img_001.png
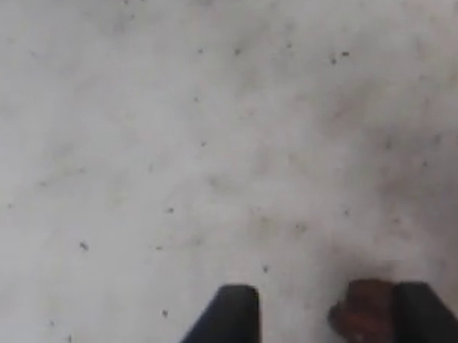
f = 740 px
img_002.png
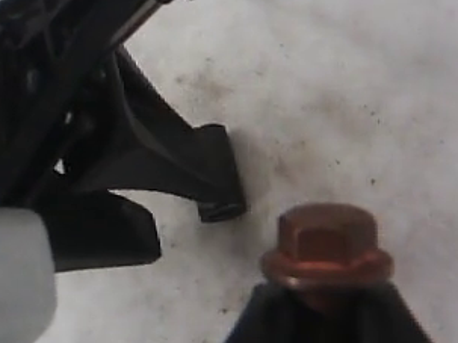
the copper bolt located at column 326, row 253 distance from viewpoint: 10 cm
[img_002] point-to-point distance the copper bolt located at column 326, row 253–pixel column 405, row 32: 17 cm
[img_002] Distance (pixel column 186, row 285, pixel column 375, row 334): 20 cm
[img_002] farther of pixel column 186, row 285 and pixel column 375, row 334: pixel column 186, row 285
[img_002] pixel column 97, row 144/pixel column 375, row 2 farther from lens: pixel column 375, row 2
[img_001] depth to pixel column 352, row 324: 17 cm
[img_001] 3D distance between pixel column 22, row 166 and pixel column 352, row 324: 8 cm
